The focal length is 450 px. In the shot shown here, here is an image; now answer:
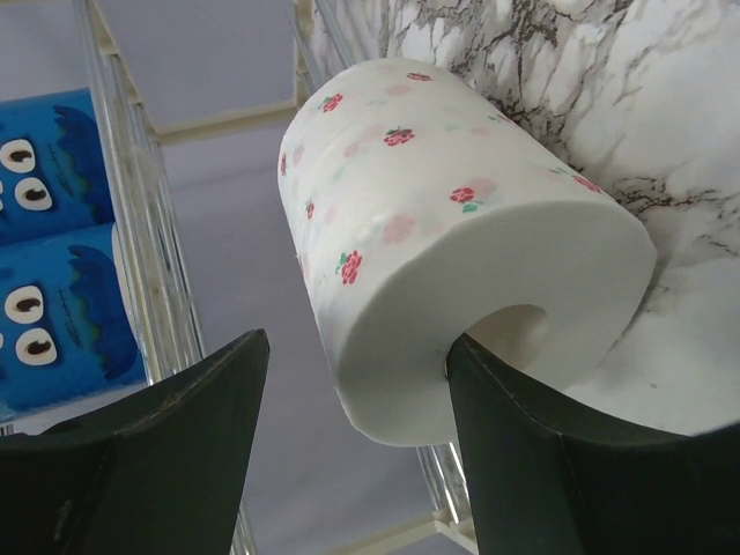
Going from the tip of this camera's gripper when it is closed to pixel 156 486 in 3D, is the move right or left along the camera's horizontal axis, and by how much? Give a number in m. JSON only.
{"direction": "left", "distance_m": 0.029}

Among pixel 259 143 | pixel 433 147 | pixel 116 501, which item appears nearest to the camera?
pixel 116 501

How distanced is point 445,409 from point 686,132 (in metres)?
0.111

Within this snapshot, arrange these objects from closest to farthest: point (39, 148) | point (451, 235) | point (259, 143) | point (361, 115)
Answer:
point (451, 235), point (361, 115), point (39, 148), point (259, 143)

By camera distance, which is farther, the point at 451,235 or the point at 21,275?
the point at 21,275

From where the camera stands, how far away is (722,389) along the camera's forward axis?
13.5cm

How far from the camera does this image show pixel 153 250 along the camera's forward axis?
29.7 cm

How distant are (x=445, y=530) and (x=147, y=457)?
0.365m

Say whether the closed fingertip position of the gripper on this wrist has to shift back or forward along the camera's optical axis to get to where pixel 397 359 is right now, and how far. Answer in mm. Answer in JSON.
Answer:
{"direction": "back", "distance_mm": 18}

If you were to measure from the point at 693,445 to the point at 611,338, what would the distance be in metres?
0.134

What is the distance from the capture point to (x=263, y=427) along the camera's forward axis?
18.20 inches

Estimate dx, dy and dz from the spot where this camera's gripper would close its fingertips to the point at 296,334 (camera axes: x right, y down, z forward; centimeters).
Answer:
(-7.9, 3.9, 35.6)

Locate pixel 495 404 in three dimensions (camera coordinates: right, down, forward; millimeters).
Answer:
(25, 24, 91)

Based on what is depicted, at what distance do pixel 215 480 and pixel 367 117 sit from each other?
0.119 meters

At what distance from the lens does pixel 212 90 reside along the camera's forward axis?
1.809 ft

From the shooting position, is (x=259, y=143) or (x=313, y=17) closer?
(x=313, y=17)

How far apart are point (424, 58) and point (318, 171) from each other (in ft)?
0.482

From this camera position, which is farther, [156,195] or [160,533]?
[156,195]

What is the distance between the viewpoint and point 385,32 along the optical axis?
0.996 feet

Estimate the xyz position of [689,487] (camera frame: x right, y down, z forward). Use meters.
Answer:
(0.029, 0.019, 0.041)

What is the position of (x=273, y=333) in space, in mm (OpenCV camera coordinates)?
(-110, 56, 502)

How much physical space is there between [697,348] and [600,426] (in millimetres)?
94

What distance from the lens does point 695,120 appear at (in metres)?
0.123

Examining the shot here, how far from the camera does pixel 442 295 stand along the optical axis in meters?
0.119

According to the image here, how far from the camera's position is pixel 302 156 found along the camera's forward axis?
0.172 meters

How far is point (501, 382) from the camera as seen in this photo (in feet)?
0.319

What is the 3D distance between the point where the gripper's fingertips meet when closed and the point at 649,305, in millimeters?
101
